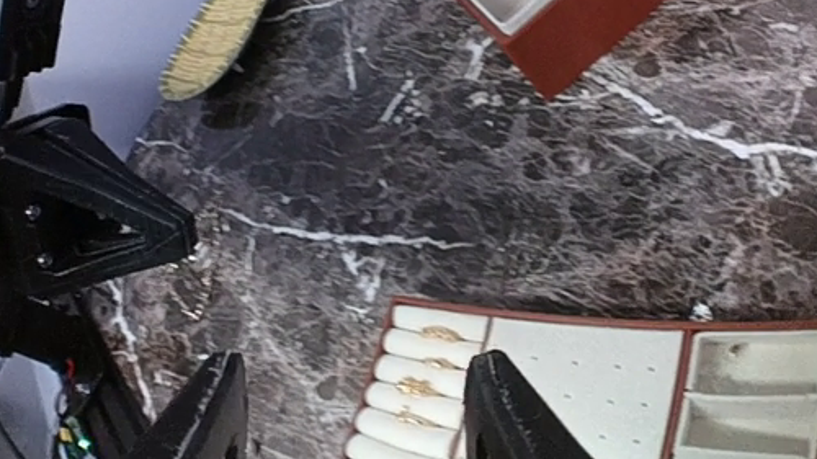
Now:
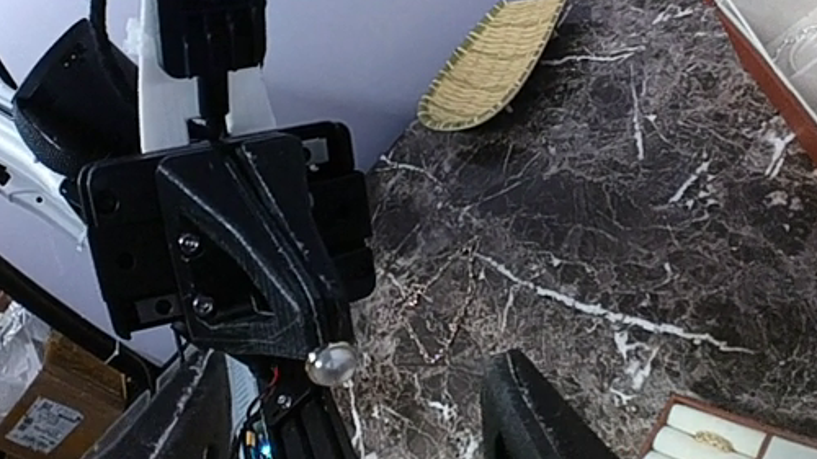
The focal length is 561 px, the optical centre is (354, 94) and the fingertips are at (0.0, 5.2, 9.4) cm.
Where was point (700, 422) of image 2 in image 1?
[424, 318]
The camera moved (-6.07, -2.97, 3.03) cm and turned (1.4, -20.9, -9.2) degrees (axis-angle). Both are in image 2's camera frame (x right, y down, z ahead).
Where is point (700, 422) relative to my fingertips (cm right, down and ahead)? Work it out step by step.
Match in image 1: (424, 318)
Lens distortion: too large to triangulate
Depth ≈ 20.4 cm
Right of the camera ≈ 16.8 cm
Down from the camera ≈ 15.9 cm
Offset = (right, down, depth) − fingertips = (16.8, 15.9, 20.4) − (0.0, 5.2, 9.4) = (16.8, 10.7, 11.0) cm
Between the fingers? no
